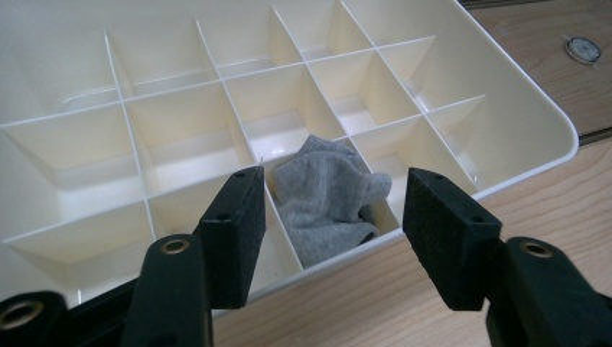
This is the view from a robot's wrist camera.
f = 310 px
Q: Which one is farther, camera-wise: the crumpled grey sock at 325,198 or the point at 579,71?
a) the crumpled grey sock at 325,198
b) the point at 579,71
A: b)
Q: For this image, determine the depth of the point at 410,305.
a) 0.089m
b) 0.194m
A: b)
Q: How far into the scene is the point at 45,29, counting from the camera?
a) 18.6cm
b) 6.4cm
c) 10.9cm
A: a)
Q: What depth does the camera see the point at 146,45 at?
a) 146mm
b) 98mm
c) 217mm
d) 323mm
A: c)
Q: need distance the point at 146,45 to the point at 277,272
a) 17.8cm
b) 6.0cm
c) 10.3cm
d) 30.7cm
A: a)
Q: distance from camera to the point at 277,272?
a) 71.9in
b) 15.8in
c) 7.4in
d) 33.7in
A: c)
